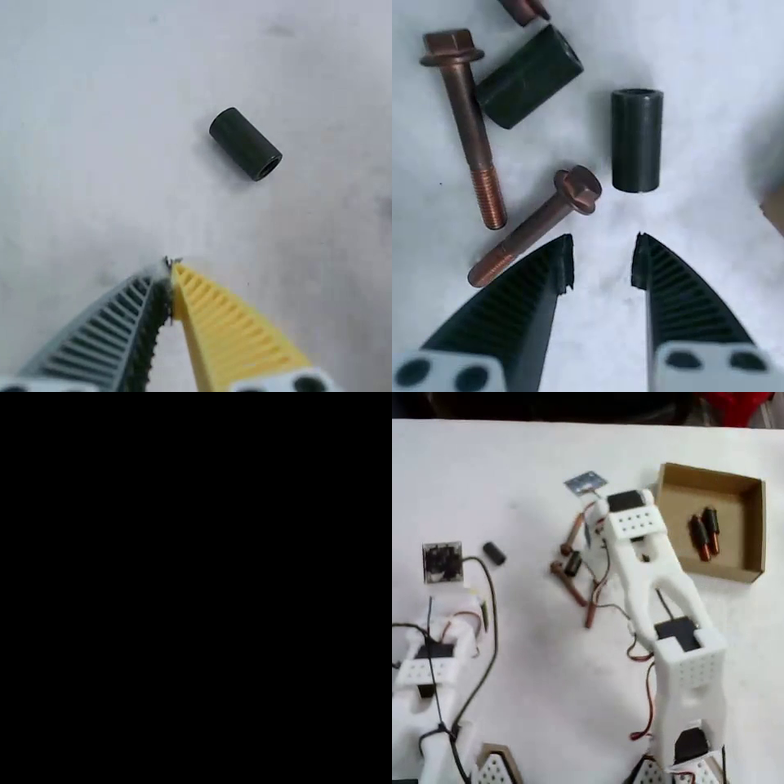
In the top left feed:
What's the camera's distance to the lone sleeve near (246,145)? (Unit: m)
around 0.179 metres

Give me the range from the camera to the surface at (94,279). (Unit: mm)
around 165 millimetres

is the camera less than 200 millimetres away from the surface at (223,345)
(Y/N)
Y

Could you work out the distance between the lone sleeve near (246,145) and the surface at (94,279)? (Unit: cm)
around 9.4 centimetres

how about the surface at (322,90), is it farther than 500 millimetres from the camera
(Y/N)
N

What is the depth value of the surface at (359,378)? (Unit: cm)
around 15.1 centimetres

